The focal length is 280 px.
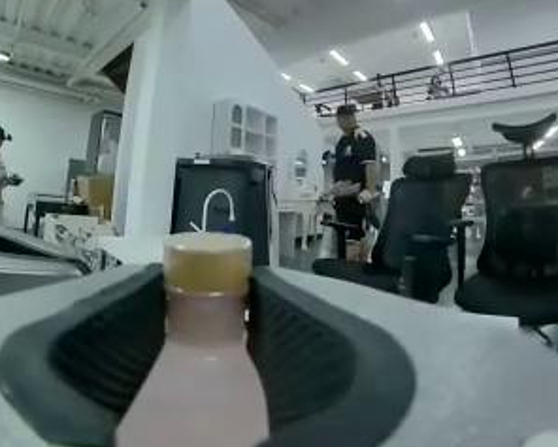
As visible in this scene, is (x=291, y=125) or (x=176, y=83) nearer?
(x=176, y=83)

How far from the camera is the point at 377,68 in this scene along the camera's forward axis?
7.708m

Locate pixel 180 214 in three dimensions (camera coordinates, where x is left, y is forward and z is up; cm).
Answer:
(65.0, 185.2, 4.2)

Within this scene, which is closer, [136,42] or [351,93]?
[136,42]

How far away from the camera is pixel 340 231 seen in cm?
168.9

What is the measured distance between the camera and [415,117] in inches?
220.68

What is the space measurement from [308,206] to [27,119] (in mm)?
4689

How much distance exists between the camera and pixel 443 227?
4.929ft

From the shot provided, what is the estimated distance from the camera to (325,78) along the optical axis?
8.183 m

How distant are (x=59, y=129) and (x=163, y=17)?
353.9 centimetres

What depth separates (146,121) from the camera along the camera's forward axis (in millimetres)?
1612

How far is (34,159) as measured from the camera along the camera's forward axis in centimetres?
342.7

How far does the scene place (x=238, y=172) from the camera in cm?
174.5

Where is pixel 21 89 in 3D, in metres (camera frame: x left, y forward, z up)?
(4.022, 2.940, 1.858)

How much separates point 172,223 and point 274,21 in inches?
283.65

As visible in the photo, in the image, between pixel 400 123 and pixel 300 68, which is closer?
pixel 400 123

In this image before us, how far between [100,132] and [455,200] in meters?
3.476
